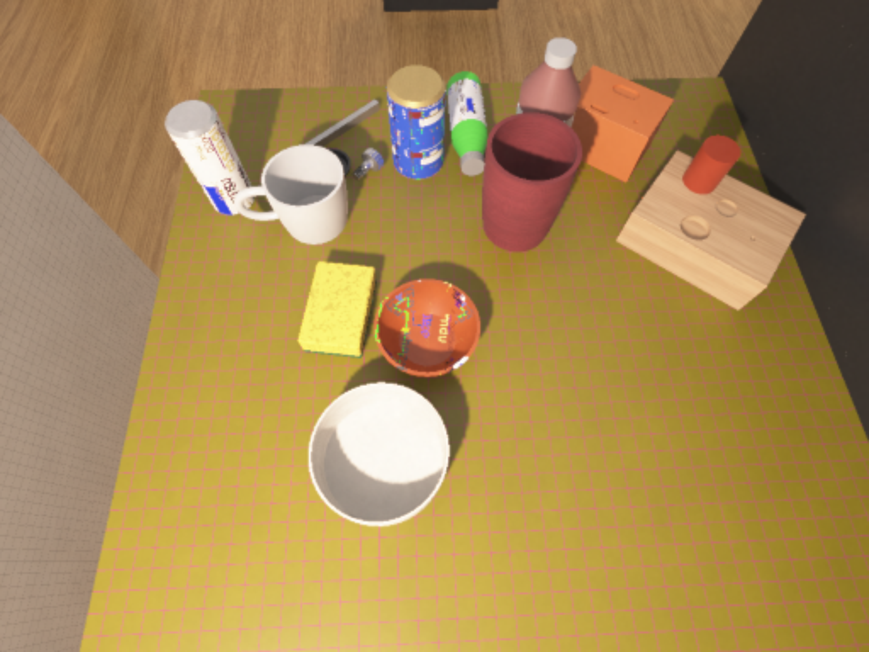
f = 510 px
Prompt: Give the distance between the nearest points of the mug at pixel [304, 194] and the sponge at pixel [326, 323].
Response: 1.5 in.

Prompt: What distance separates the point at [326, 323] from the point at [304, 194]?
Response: 7.8 in.

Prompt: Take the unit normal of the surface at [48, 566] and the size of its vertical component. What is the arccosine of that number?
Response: 90°.

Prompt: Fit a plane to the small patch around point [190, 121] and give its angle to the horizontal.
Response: 1°.

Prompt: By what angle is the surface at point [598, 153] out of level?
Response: 90°.

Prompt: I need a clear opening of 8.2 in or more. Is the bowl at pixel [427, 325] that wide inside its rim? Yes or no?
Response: No.

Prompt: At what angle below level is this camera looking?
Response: 65°.

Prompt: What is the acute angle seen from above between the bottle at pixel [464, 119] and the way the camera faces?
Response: 4°.

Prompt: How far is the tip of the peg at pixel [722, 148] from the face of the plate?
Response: 2.0 in.

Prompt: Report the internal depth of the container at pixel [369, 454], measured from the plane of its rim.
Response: 1.8 in.

